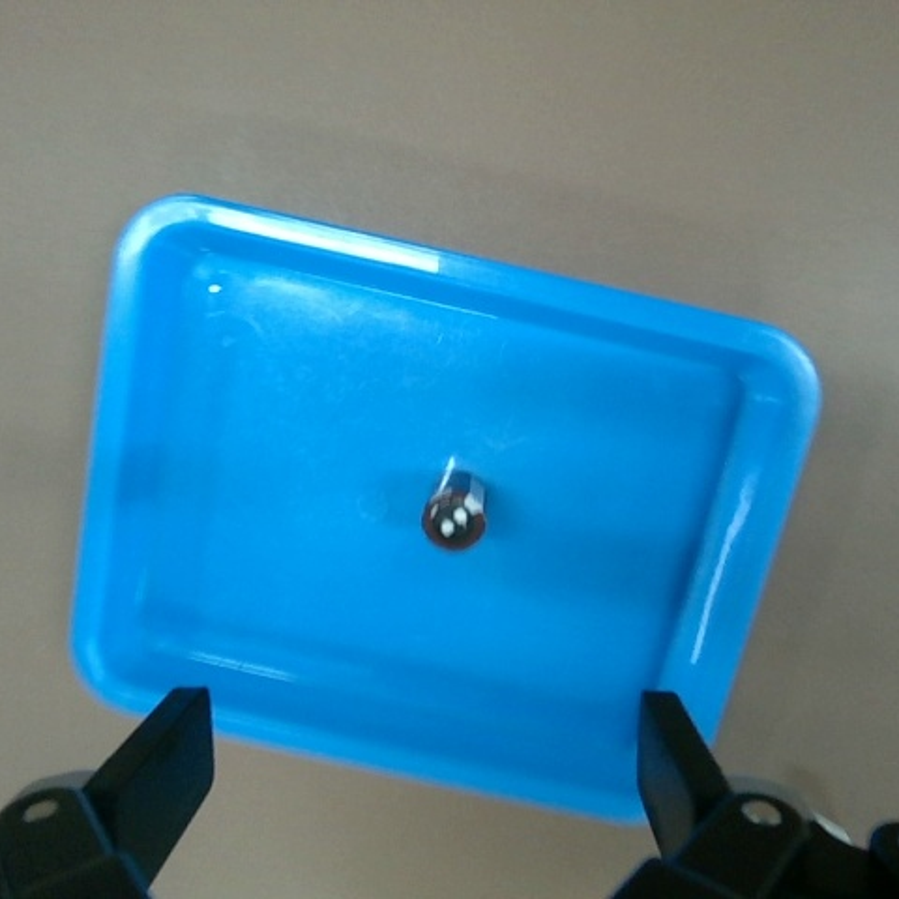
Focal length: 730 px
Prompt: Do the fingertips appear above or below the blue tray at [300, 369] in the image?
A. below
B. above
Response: A

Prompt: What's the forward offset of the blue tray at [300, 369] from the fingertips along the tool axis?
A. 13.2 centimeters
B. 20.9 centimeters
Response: B

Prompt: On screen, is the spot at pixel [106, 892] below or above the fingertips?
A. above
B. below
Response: B

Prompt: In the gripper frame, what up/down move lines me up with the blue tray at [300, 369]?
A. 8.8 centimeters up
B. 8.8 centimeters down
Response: A

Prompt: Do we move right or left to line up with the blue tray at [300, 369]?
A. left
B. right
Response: A

